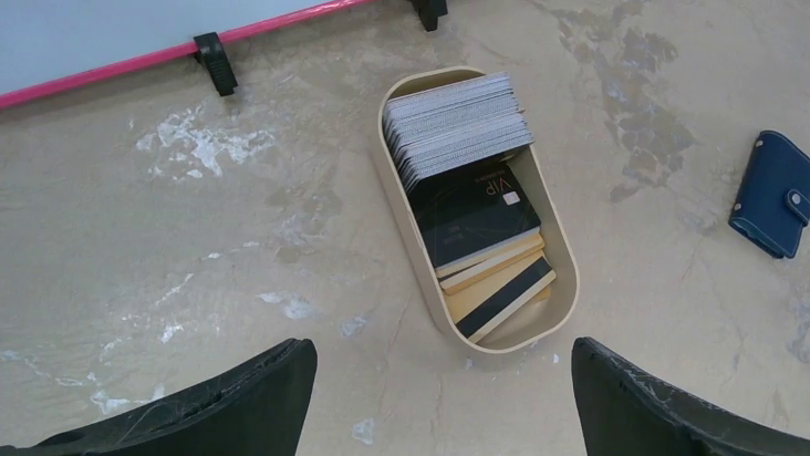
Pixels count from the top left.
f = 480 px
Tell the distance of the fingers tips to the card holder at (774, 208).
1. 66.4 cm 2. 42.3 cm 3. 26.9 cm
2
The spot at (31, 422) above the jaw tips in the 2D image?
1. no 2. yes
1
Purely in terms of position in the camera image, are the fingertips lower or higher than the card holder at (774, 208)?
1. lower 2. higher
1
